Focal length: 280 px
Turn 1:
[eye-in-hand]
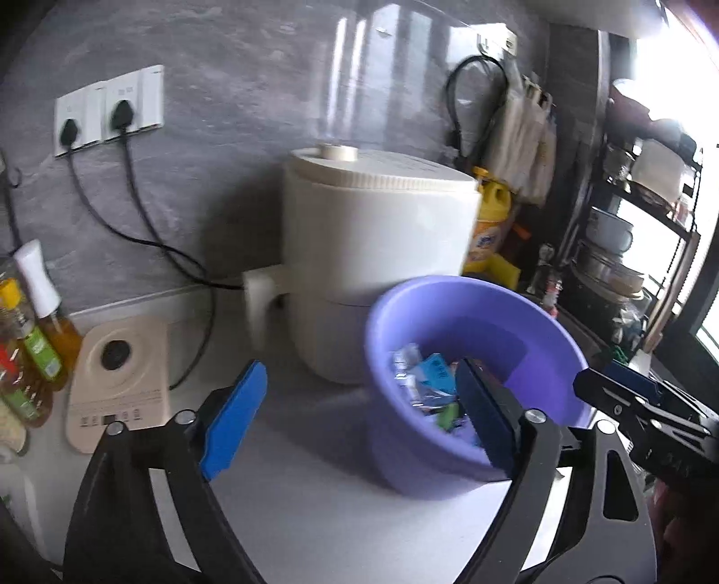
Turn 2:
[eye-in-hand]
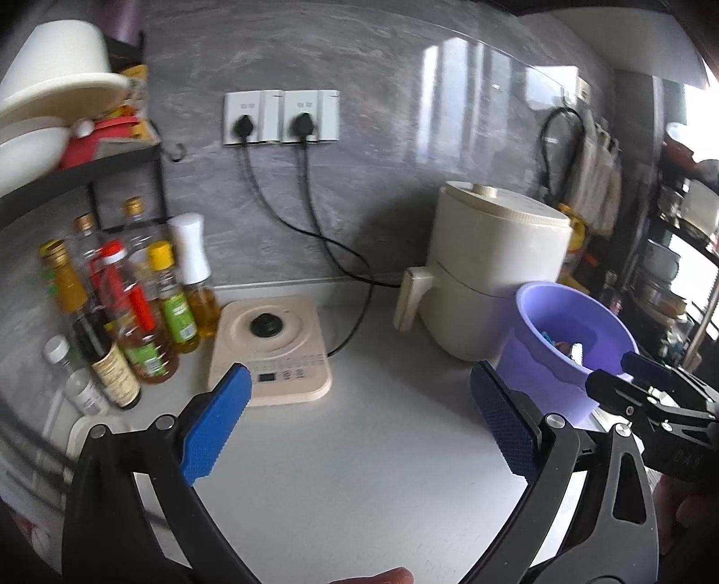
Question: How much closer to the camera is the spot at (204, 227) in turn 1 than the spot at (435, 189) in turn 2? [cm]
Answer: 13.5 centimetres

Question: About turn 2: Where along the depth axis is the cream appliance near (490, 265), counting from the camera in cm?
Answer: 33.1 centimetres

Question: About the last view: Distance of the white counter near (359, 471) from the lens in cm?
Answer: 26.4 centimetres

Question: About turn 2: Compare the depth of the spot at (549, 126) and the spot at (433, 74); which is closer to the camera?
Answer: the spot at (433, 74)

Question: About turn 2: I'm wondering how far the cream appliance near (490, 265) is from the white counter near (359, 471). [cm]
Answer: 30.0 centimetres

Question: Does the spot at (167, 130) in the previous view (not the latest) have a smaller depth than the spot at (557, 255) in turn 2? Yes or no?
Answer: yes

